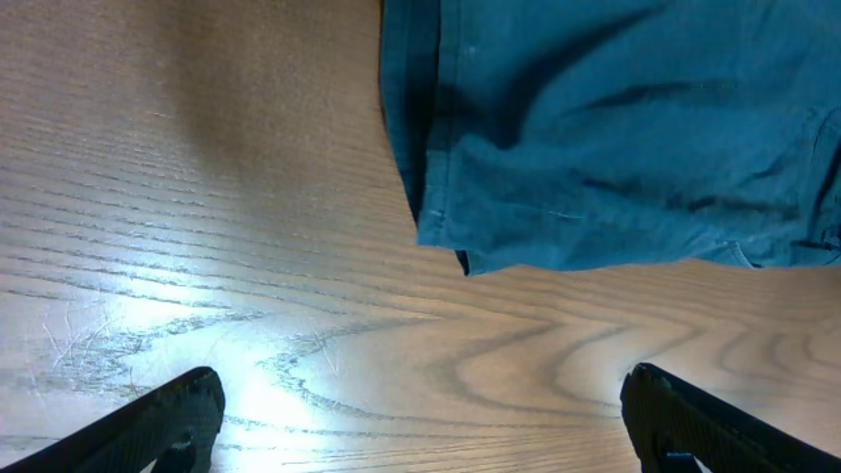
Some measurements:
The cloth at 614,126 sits 29.5 cm from the camera.
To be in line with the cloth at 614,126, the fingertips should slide 13.2 cm to the right.
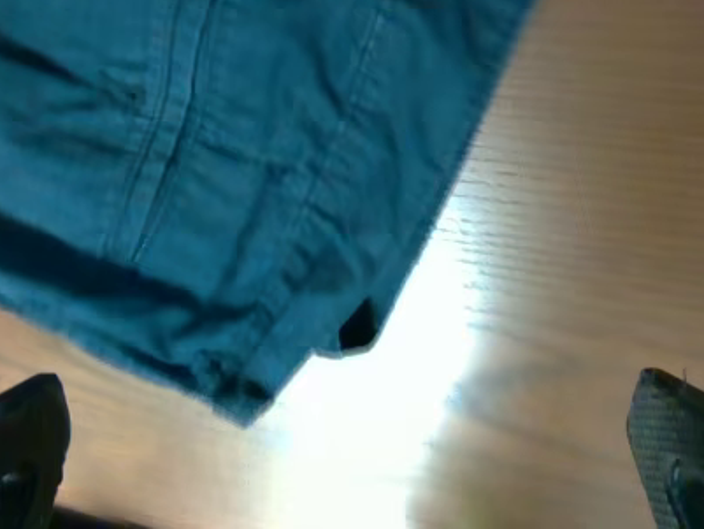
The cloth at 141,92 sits 22.6 cm from the camera.
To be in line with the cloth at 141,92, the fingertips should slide 8.2 cm to the left.
